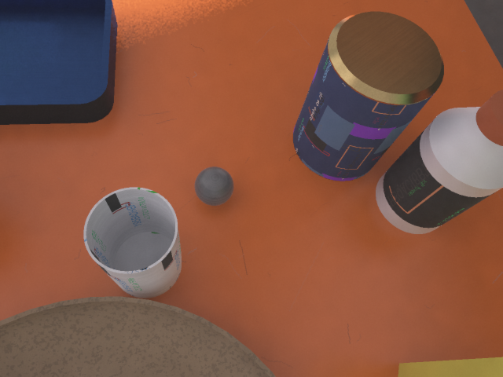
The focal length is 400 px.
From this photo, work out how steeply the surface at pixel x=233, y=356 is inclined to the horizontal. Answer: 43 degrees.
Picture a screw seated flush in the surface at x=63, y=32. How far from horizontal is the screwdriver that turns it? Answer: 90 degrees.
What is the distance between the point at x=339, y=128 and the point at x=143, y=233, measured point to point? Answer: 154 millimeters.
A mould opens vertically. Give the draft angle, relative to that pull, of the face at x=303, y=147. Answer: 0 degrees.
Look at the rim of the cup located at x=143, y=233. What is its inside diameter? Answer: 46 millimeters.
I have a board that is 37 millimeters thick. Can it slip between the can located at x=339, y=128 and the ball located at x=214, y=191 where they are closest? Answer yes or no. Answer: Yes.
